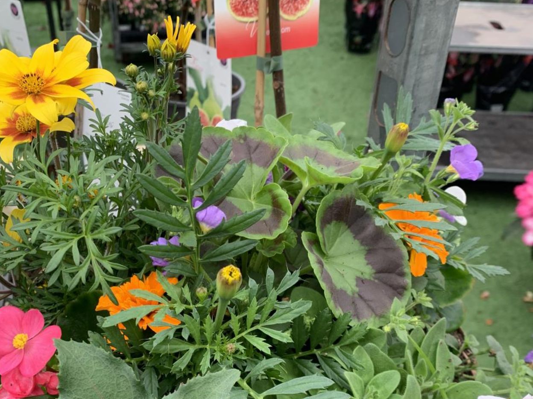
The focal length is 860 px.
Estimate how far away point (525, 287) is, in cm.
142.2
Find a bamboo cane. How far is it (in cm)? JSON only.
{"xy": [262, 16], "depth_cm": 74.8}
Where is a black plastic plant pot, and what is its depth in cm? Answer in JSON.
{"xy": [236, 99], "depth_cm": 135.9}
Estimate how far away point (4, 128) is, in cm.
63.9
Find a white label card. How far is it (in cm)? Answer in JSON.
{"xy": [208, 84], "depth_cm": 91.9}
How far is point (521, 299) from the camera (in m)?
1.39
